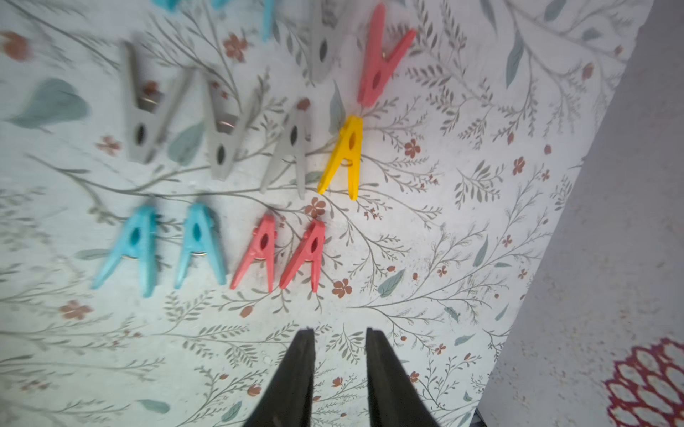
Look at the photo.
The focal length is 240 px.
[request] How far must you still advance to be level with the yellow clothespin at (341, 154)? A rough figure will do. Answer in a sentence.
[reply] Ignoring sideways offset, the yellow clothespin at (341, 154) is ahead of the fingertips along the approach axis by 10 centimetres.
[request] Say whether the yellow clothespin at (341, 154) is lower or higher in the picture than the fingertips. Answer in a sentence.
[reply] In the picture, the yellow clothespin at (341, 154) appears higher than the fingertips.
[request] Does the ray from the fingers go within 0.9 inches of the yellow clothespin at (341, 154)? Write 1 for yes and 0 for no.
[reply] 0
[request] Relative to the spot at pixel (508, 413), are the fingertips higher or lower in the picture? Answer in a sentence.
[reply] The fingertips are higher in the picture.
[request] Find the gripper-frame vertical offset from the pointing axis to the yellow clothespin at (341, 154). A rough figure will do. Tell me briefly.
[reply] You'd move 5 centimetres up.
